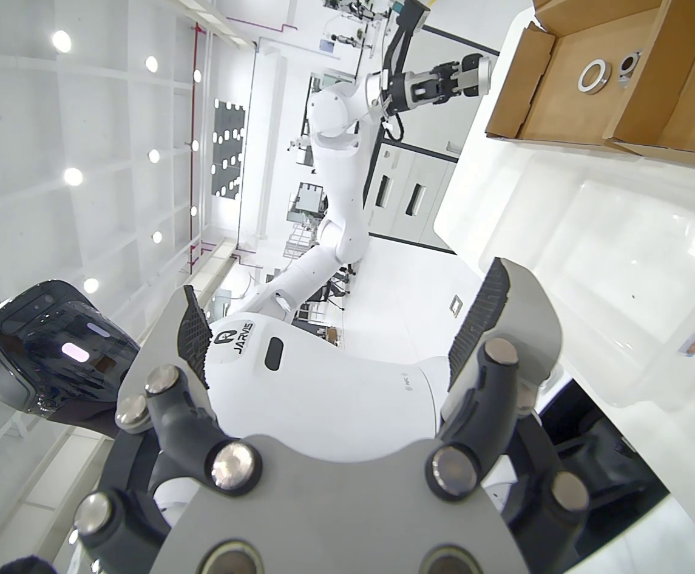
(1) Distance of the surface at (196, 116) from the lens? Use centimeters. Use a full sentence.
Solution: The estimated depth of the surface at (196, 116) from the camera is 532.4 cm.
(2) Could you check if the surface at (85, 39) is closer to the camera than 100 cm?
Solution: No
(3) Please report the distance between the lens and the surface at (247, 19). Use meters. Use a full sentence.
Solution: The distance from the camera to the surface at (247, 19) is 4.684 m.
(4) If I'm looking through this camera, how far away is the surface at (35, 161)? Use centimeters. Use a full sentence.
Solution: From the viewpoint of this photo, the surface at (35, 161) is 287.6 cm away.
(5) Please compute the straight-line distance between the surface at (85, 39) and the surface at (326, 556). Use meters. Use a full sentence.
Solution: Measured point to point, the surface at (85, 39) and the surface at (326, 556) are 5.133 m apart.
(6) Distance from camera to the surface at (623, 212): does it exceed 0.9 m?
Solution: No
